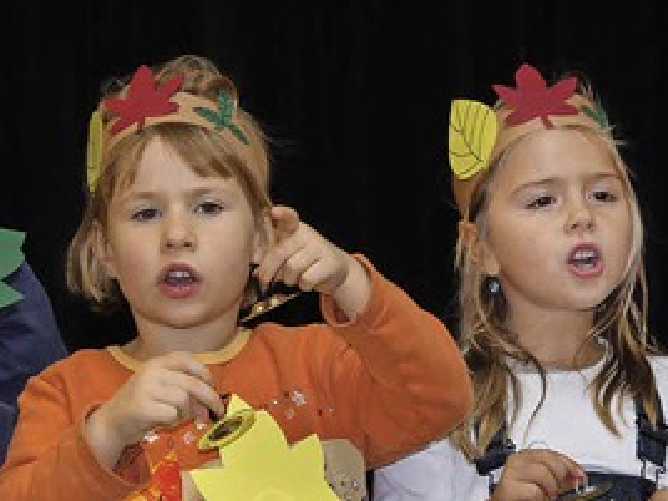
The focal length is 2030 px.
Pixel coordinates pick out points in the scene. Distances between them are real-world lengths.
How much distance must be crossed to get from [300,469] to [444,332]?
0.22 metres

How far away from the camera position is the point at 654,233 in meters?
5.45

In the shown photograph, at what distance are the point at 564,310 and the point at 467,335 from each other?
0.13 meters

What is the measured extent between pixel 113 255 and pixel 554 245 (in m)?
0.57

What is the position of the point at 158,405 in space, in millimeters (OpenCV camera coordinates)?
(-174, 153, 2006)

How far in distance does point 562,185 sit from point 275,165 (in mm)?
2628

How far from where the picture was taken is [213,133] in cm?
233

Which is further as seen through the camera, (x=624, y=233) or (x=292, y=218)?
(x=624, y=233)

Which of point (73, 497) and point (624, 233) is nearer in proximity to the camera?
point (73, 497)

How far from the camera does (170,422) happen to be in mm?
2035

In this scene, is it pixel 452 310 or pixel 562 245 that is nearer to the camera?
pixel 562 245

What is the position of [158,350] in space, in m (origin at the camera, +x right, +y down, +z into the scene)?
(-0.20, 0.11, 2.34)

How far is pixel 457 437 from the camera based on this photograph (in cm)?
251

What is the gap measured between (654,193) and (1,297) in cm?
341

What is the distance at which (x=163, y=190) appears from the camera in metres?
2.29

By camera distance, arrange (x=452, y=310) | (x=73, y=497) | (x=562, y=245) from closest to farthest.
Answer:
(x=73, y=497), (x=562, y=245), (x=452, y=310)

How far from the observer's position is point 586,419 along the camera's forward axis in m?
2.51

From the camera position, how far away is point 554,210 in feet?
8.44

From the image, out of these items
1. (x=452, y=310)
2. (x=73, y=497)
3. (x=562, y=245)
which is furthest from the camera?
(x=452, y=310)

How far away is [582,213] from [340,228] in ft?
8.85

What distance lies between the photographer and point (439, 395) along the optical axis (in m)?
2.23

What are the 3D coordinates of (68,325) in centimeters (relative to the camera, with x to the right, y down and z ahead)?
(-64, 18, 492)

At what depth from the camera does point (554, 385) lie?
255 centimetres
